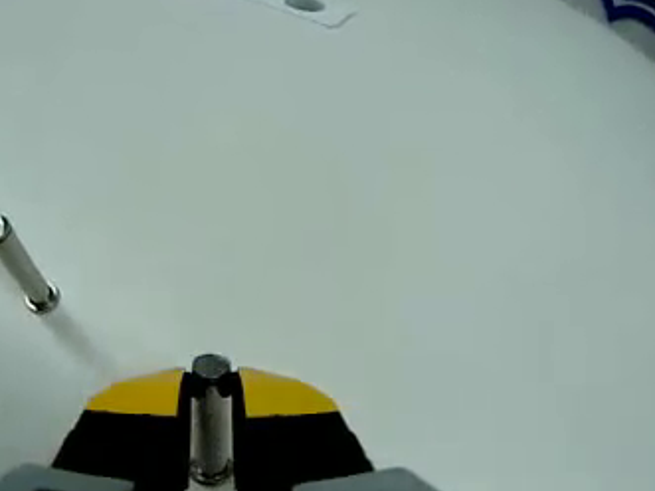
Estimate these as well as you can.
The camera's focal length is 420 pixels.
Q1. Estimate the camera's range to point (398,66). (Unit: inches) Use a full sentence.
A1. Seen from the camera, point (398,66) lies at a depth of 13.2 inches.

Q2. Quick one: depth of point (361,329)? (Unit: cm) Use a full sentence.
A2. The estimated depth of point (361,329) from the camera is 19.3 centimetres.

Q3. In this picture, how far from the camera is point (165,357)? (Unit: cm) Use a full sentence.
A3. From the viewpoint of this photo, point (165,357) is 16.3 centimetres away.

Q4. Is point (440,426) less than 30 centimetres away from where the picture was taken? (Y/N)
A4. Y

